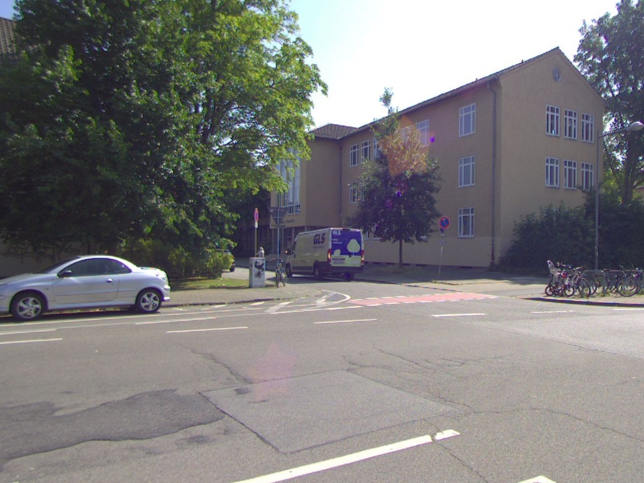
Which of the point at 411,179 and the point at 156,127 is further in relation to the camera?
the point at 411,179

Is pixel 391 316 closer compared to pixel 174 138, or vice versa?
pixel 391 316

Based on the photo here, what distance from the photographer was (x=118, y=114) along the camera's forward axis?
51.3 ft

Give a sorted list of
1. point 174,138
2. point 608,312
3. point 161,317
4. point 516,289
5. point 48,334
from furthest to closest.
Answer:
1. point 516,289
2. point 174,138
3. point 608,312
4. point 161,317
5. point 48,334

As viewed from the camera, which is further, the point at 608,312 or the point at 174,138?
the point at 174,138

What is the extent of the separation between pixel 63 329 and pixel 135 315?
2.12 metres

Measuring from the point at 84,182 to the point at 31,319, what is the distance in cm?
553

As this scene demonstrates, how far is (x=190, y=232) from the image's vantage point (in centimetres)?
1822

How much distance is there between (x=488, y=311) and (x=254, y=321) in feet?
17.9

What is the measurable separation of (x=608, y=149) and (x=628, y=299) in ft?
105

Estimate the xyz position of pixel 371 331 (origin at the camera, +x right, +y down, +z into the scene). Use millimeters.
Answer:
(848, 1483, 8610)

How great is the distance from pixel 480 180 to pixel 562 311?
23.9 metres

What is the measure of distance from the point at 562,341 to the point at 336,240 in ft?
56.7

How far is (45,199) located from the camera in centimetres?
1466

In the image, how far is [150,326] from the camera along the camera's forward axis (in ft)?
31.2

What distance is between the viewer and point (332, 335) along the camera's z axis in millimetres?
8320

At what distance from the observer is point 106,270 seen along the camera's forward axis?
12.1 metres

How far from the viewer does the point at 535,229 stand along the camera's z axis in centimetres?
2941

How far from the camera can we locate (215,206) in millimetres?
18356

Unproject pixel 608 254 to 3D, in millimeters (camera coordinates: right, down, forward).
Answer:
(17141, 726, 28964)

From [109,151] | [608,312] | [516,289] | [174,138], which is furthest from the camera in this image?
[516,289]

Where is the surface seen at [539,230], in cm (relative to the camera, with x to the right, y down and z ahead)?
(1304, -61, 2938)

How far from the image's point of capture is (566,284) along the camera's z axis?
1760 cm
